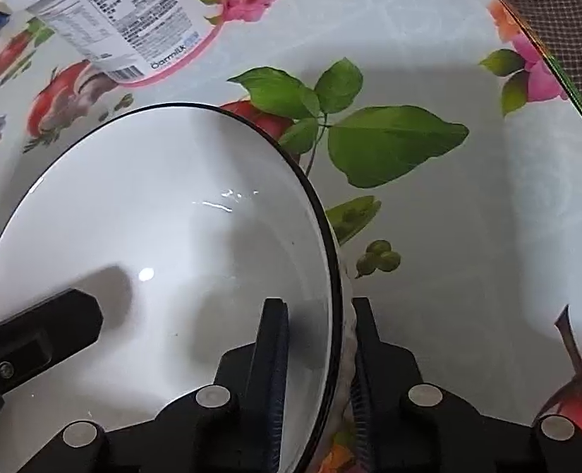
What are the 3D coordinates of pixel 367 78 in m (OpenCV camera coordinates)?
(0.031, -0.065, 0.169)

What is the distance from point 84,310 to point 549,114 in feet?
0.539

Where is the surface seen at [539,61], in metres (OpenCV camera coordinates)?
(0.086, -0.059, 0.124)

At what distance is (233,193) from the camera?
128 mm

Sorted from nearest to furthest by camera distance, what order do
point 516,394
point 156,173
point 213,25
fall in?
1. point 516,394
2. point 156,173
3. point 213,25

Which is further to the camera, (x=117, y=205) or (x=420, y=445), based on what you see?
(x=117, y=205)

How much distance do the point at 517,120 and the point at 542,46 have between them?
0.099ft

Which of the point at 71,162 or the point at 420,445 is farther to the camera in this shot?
the point at 71,162

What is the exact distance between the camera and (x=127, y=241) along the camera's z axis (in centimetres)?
14.2

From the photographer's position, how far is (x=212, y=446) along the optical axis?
2.79 inches

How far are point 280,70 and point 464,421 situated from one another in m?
0.168

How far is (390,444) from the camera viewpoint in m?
0.069

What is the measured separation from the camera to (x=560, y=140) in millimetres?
119

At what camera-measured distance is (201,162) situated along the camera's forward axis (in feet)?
0.404

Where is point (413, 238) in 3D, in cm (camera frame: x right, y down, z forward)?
(4.0, 0.1, 13.8)

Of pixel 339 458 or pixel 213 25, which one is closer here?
pixel 339 458

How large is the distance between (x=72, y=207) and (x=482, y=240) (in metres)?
0.134

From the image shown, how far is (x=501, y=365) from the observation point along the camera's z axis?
113mm

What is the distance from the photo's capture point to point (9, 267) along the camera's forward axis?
0.123m

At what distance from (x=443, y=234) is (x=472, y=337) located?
0.035 metres

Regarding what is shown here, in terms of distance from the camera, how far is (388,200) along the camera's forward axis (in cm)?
14.7

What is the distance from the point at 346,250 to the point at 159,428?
0.091 m

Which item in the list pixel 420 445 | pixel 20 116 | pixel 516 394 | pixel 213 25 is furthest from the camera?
pixel 20 116
